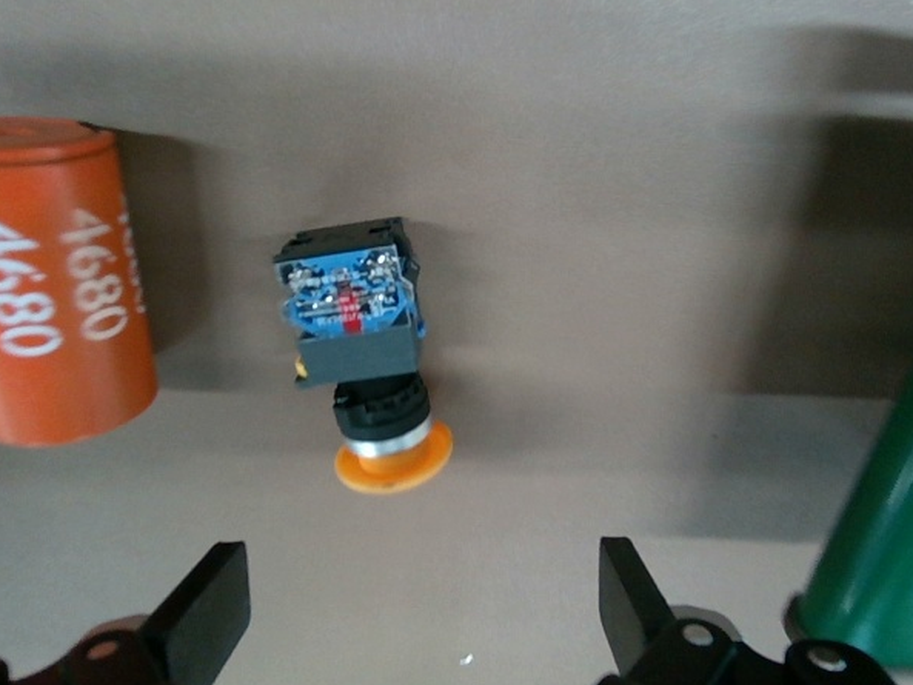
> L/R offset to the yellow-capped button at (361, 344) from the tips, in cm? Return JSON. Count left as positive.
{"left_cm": 2}
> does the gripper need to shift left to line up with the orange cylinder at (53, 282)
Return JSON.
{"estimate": true}
